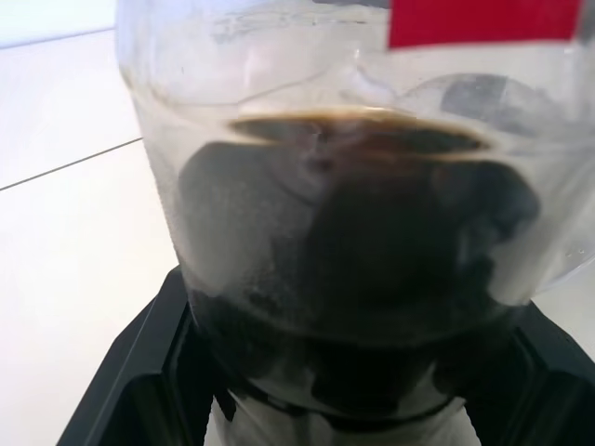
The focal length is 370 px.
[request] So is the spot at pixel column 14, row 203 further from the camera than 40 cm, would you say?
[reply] no
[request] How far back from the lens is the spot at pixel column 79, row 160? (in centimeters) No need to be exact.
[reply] 21 cm
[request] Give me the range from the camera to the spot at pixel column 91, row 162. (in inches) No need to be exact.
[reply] 8 in
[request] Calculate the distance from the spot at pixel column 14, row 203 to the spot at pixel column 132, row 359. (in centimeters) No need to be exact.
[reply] 17 cm
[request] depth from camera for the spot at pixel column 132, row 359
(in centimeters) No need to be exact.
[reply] 6 cm
